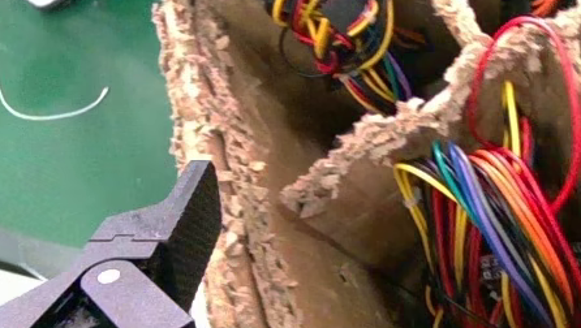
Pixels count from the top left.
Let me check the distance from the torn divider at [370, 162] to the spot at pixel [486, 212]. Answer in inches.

1.5

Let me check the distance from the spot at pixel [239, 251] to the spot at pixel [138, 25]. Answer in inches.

64.6

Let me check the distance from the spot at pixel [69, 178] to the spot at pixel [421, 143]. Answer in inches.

59.8

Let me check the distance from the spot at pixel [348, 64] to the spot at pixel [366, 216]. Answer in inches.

2.3

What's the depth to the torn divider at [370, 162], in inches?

6.9

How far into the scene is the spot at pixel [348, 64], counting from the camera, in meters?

0.216

